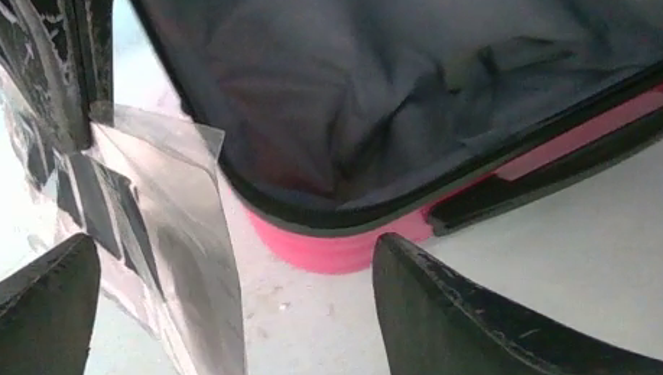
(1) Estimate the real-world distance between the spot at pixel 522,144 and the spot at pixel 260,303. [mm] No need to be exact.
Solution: roughly 190 millimeters
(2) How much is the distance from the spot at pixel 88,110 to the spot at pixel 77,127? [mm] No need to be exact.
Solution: roughly 5 millimeters
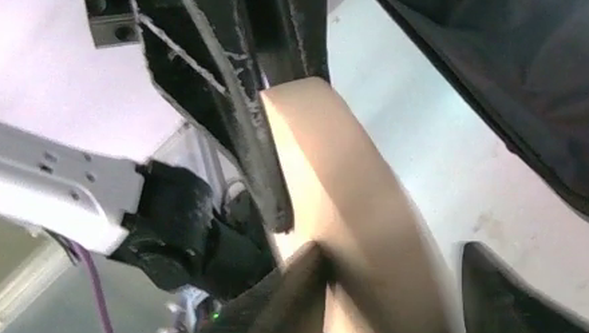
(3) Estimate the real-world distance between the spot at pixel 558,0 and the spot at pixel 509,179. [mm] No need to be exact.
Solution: roughly 153 millimeters
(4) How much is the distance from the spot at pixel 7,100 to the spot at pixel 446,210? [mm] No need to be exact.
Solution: roughly 565 millimeters
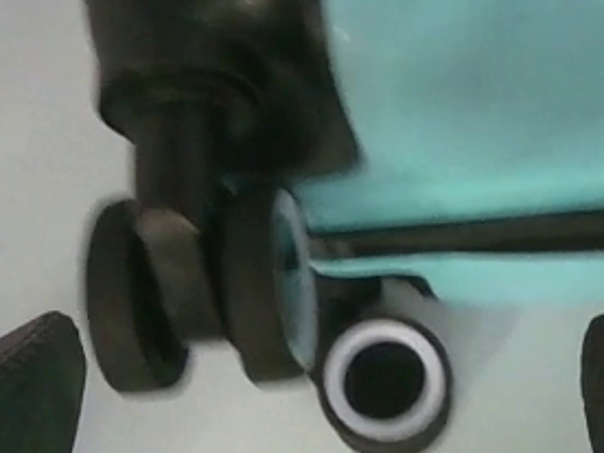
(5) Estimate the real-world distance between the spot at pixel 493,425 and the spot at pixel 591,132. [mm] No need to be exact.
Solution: roughly 188 millimeters
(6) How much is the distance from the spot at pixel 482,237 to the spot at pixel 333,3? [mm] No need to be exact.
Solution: roughly 110 millimeters
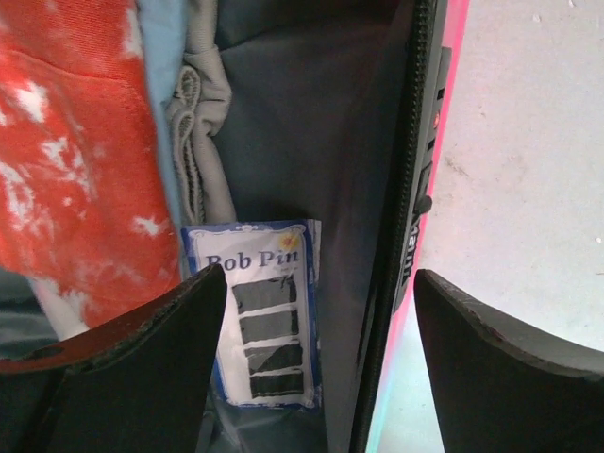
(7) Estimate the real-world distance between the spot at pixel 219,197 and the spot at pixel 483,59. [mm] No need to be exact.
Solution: roughly 162 millimeters
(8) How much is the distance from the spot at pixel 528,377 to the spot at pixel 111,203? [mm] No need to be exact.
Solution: roughly 222 millimeters
